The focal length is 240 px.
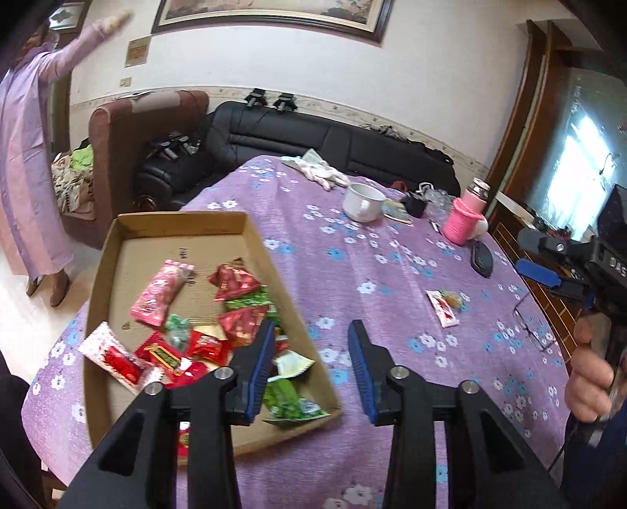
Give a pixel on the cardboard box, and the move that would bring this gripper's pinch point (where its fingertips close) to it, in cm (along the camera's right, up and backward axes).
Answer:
(274, 269), offset (-4.4, 2.7, -14.7)

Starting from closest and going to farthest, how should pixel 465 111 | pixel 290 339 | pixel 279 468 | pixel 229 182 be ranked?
pixel 279 468 < pixel 290 339 < pixel 229 182 < pixel 465 111

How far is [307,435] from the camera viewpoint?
16.9 cm

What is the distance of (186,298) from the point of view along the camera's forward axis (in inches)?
9.50

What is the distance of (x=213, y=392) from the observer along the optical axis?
66 mm

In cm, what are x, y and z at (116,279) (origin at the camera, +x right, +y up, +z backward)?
(-23.8, -2.0, -22.3)

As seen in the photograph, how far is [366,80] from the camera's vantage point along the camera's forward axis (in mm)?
1302

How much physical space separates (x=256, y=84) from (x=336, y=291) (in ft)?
5.783

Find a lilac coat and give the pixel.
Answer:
[28, 156]

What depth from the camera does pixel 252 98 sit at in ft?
4.354

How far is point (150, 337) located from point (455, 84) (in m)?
2.125

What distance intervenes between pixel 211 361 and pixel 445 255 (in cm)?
51.8

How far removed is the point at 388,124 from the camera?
4.870 ft

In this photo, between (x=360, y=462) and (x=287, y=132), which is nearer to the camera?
(x=360, y=462)

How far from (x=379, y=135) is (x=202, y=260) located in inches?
61.02

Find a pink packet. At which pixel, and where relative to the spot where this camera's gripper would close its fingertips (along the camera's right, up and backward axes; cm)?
[160, 294], offset (-15.5, 0.3, -8.1)

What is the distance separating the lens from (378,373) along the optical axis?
0.254 ft

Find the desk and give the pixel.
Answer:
(352, 274)

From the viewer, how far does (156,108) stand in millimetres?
916

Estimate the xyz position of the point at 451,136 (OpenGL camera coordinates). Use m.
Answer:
(1.085, 0.983, -1.451)

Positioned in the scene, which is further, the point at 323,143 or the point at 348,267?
the point at 323,143
